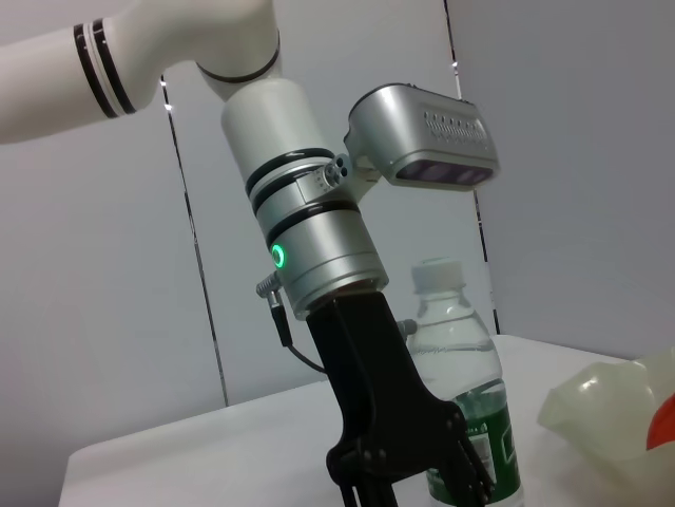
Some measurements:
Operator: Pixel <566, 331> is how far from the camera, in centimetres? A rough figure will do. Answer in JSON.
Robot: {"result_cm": 81}
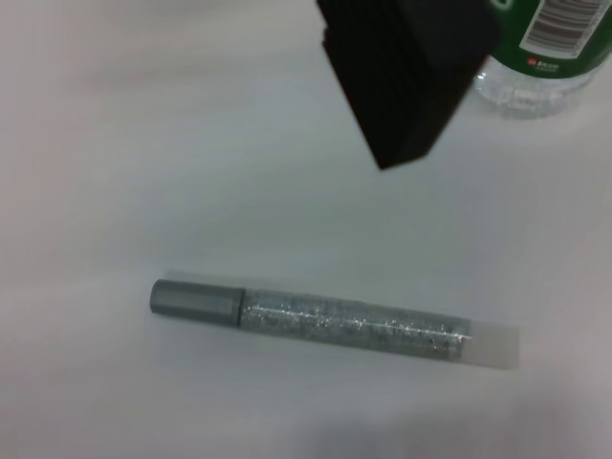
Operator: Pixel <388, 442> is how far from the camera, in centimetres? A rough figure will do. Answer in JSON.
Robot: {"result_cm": 20}
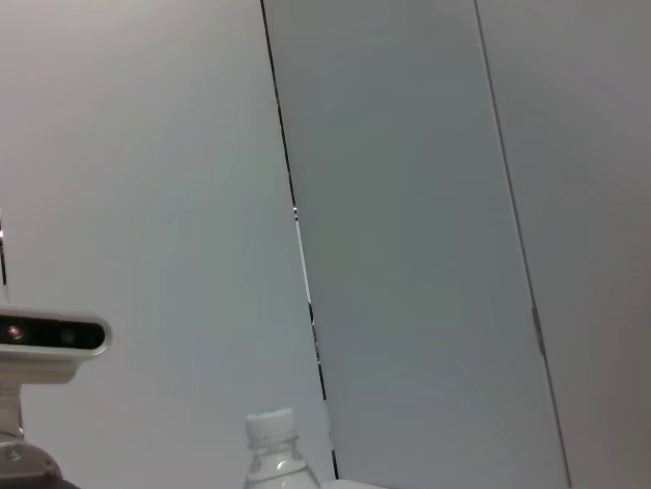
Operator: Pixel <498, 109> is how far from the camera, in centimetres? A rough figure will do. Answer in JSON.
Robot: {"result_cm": 64}
